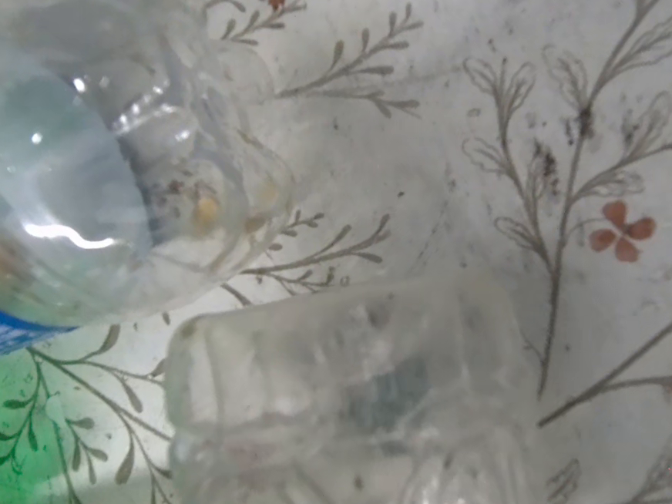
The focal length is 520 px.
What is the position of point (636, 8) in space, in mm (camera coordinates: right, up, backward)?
(62, 47, -101)

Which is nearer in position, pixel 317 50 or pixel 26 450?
pixel 317 50

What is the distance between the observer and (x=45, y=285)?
0.295ft

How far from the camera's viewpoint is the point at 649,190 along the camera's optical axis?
101mm

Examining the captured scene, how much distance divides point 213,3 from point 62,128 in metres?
0.067

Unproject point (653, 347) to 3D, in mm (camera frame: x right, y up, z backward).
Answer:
(67, -19, -102)

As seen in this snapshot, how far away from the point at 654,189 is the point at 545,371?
43mm

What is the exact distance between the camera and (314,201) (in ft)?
0.420

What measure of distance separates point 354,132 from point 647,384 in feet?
0.274

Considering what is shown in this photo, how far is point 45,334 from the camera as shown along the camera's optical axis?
111 mm

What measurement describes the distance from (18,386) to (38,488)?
1.13 inches

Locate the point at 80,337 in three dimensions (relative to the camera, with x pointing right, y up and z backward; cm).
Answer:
(-7.0, -2.3, -15.5)

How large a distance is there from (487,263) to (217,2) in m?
0.090

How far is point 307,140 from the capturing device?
12.8cm

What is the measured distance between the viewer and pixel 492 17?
11.1 cm

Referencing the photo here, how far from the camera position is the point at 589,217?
106 mm

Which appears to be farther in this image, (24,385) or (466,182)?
(24,385)

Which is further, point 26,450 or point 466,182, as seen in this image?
point 26,450

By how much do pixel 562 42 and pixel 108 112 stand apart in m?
0.088

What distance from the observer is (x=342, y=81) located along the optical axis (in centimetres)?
12.4

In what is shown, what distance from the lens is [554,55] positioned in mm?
107

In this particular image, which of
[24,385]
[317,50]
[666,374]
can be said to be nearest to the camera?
[666,374]

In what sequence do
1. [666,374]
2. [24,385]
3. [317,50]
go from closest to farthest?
[666,374] < [317,50] < [24,385]
